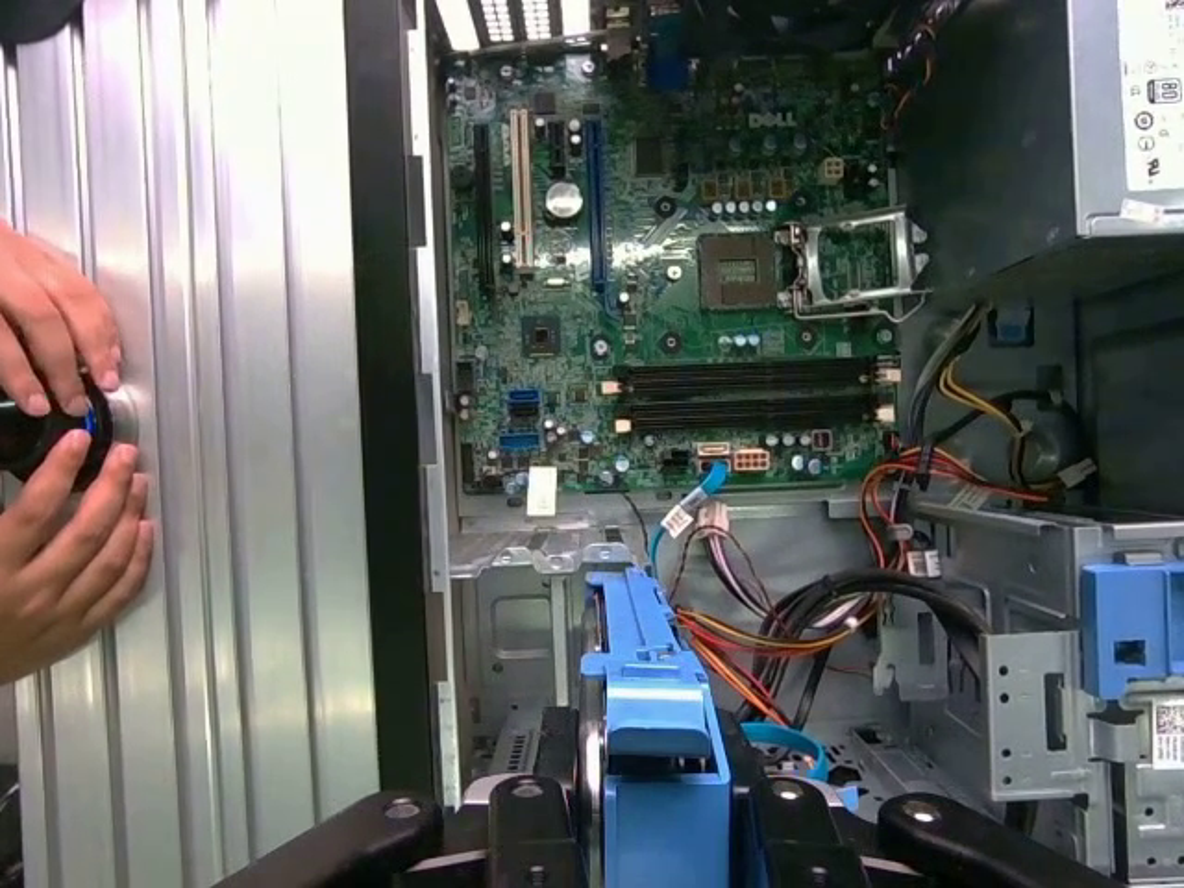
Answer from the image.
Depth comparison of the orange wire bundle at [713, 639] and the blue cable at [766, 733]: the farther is the orange wire bundle.
